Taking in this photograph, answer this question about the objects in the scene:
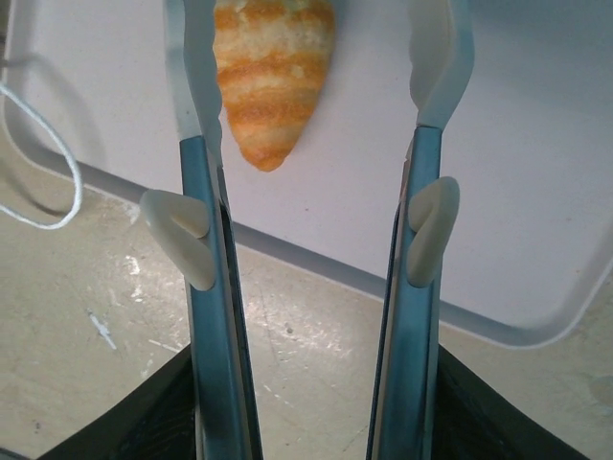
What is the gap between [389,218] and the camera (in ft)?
0.768

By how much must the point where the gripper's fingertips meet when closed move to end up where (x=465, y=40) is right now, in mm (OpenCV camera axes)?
(41, -82, 3)

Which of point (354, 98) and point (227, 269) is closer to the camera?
point (227, 269)

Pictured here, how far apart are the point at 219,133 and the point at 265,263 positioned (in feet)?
0.539

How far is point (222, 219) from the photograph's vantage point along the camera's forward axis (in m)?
0.084

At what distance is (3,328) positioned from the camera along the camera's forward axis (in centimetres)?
29.4

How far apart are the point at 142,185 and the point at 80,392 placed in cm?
18.4

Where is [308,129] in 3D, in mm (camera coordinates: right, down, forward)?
(1, -59, 227)

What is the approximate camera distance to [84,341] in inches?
11.29

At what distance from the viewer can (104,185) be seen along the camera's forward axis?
0.822ft

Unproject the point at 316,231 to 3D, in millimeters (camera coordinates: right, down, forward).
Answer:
(6, 2, 242)

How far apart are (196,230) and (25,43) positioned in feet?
0.822

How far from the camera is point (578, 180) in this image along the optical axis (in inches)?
8.44

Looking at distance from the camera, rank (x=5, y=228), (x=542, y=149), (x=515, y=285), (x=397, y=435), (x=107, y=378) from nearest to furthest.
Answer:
(x=397, y=435) → (x=542, y=149) → (x=515, y=285) → (x=5, y=228) → (x=107, y=378)

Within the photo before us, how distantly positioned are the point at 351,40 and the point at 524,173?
4.98 inches

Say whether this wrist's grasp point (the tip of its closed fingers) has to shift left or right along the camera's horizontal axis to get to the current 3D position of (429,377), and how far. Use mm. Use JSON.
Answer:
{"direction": "right", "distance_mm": 22}

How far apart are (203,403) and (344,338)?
0.650 ft

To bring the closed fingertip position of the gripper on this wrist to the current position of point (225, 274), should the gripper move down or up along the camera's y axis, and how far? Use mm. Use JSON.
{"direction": "up", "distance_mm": 23}

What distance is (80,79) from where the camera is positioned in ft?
0.778

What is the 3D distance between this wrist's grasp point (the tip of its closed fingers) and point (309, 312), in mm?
163

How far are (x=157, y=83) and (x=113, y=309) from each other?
0.164 meters

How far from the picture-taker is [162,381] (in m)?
0.069

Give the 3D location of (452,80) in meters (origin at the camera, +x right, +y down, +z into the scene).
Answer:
(0.038, -0.038, 0.096)

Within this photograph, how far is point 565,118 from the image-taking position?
0.208 m

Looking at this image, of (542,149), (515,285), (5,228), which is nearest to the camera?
(542,149)

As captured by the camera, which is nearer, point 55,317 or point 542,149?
point 542,149
